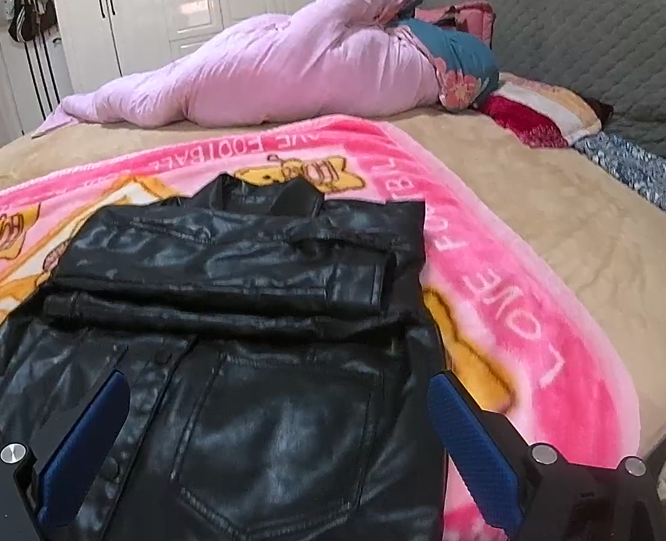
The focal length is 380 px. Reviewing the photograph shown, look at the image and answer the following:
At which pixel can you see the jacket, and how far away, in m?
(258, 419), 0.252 m

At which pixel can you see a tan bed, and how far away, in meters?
(558,211), 0.540 meters

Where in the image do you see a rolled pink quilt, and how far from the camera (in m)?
(282, 70), 0.805 m

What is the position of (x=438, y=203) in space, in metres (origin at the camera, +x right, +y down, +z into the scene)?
(0.157, -0.096, 0.533)

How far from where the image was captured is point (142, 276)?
359 mm

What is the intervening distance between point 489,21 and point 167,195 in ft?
4.611

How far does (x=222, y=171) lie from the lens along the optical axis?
0.654m

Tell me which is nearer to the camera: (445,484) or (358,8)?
(445,484)

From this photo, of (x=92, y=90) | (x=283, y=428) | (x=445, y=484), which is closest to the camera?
(x=445, y=484)

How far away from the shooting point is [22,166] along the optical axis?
35.15 inches

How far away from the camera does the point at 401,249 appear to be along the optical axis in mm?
400

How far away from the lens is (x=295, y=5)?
226.3cm

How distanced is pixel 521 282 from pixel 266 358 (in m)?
0.281

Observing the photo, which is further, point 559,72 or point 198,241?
point 559,72

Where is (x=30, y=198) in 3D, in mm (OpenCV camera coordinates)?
(-667, -166, 630)

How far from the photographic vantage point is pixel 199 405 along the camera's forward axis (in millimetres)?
259

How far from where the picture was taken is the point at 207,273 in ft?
1.194

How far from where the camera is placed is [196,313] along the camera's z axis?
34.0 cm

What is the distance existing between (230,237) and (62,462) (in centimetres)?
37.3

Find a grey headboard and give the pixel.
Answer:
[619, 40]

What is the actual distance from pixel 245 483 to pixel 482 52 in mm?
1190
